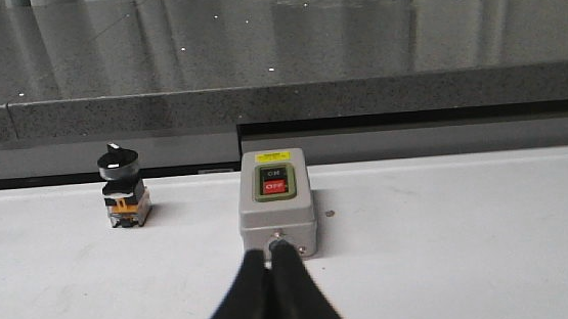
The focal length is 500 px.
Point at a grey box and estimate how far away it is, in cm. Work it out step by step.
Location: (276, 202)
Edge pixels: (239, 203), (314, 203)
Size in the image = 314 - 239 = 75 px
Real size ≈ 5.8 cm
Distance from the camera = focal length * real size / size in the image = 500 * 5.8 / 75 = 38.7 cm
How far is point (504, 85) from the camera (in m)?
0.48
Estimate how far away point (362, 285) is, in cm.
36.8
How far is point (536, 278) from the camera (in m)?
0.36
